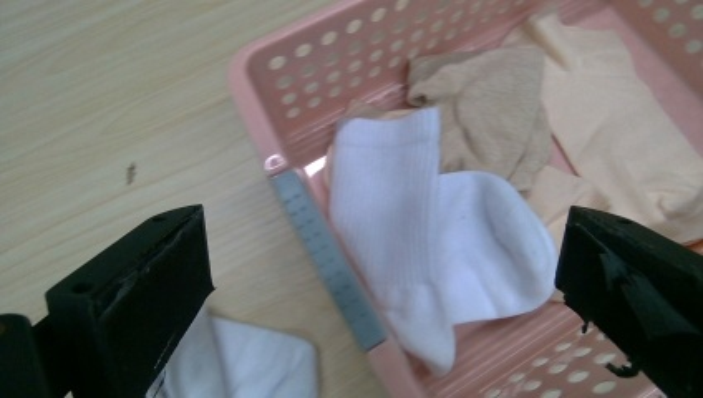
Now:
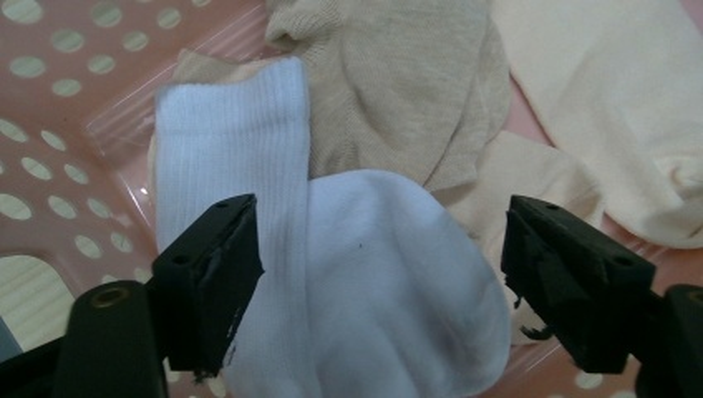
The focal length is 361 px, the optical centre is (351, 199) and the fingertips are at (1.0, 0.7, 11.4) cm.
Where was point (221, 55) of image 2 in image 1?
[375, 105]
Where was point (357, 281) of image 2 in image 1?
[460, 238]
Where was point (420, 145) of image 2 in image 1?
[499, 164]
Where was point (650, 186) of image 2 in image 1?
[643, 207]
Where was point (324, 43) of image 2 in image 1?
[442, 103]
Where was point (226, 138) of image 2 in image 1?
[382, 150]
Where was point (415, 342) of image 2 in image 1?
[495, 280]
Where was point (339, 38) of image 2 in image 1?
[452, 101]
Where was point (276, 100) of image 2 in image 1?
[421, 130]
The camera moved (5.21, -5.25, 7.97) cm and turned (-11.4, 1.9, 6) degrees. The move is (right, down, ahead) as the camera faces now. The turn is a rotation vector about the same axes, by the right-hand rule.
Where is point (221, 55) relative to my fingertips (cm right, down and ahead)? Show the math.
Match in image 1: (375, 105)
Lens distortion: small
Corrected for the turn = (375, 105) rotated by (11.4, -1.9, -6) degrees = (350, 22)
Disparity in x = 350 − 221 = 129 px
Pixels from centre = 350 − 351 = -1 px
Depth = (focal length × move right − pixels from centre × move ahead) ÷ disparity = (361 × 5.21 − (-1) × 7.97) ÷ 129 = (1880.81 − (-7.97)) ÷ 129 = 1888.78 ÷ 129 = 14.6 cm
Right of the camera = (x − centre x) × depth ÷ focal length = (221 − 351) × 14.6 ÷ 361 = -5.3 cm
Down from the camera = (y − centre y) × depth ÷ focal length = (55 − 199) × 14.6 ÷ 361 = -5.8 cm
From the fingertips = (right, down, depth) − fingertips = (-5.3, -5.8, 14.6) − (1.0, 0.7, 11.4) = (-6.3, -6.5, 3.2) cm
Between the fingers? no
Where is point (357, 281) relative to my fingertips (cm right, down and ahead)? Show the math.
Match in image 1: (460, 238)
Lens distortion: small
Corrected for the turn = (460, 238) rotated by (11.4, -1.9, -6) degrees = (447, 155)
Disparity in y = 155 − 281 = -126 px
Pixels from centre = 155 − 199 = -44 px
Depth = (focal length × move down − pixels from centre × move ahead) ÷ disparity = (361 × (-5.25) − (-44) × 7.97) ÷ (-126) = (-1895.25 − (-350.68)) ÷ (-126) = -1544.57 ÷ (-126) = 12.3 cm
Right of the camera = (x − centre x) × depth ÷ focal length = (357 − 351) × 12.3 ÷ 361 = 0.2 cm
Down from the camera = (y − centre y) × depth ÷ focal length = (281 − 199) × 12.3 ÷ 361 = 2.8 cm
From the fingertips = (right, down, depth) − fingertips = (0.2, 2.8, 12.3) − (1.0, 0.7, 11.4) = (-0.8, 2.1, 0.9) cm
Between the fingers? no
